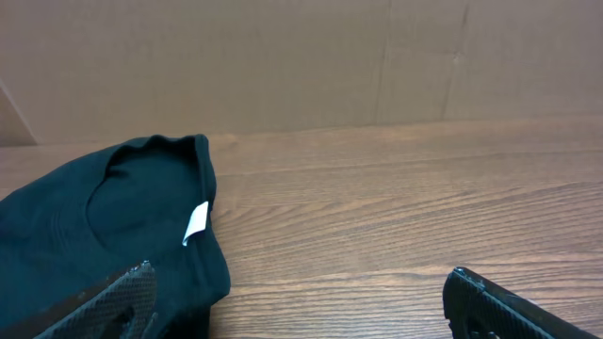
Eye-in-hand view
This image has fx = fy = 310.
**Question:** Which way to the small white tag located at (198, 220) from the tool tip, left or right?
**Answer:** left

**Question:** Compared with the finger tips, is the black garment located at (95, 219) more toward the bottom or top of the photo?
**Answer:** Top.

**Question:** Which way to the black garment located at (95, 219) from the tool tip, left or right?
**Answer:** left

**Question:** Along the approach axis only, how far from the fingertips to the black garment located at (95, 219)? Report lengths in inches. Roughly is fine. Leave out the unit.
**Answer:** 5

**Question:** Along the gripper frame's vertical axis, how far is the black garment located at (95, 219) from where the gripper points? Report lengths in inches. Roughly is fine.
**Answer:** down: 3

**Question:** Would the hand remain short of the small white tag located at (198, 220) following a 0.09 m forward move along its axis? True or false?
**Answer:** True.

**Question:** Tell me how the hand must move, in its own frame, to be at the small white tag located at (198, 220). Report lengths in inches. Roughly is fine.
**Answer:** left: 3, down: 3, forward: 5

